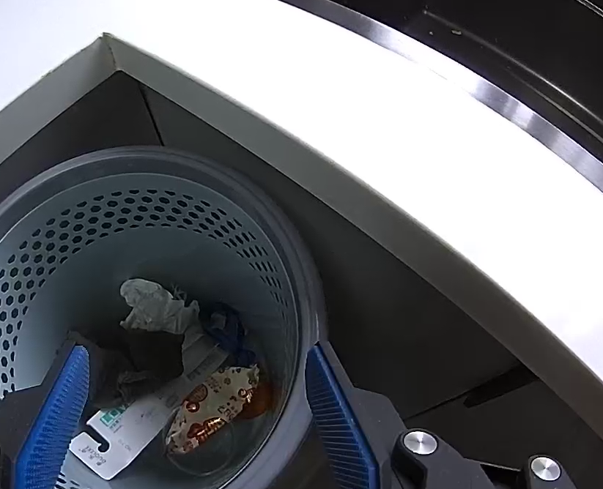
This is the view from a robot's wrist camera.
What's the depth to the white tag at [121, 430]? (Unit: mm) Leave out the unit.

346

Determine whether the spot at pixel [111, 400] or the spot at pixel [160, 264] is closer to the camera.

spot at pixel [111, 400]

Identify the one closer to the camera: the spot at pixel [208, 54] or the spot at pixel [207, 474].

spot at pixel [208, 54]

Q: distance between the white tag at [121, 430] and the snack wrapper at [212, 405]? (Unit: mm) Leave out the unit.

84

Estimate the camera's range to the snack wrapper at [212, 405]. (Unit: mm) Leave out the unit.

367

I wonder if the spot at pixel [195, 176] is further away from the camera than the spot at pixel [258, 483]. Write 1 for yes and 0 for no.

1

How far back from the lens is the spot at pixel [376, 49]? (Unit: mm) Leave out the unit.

252

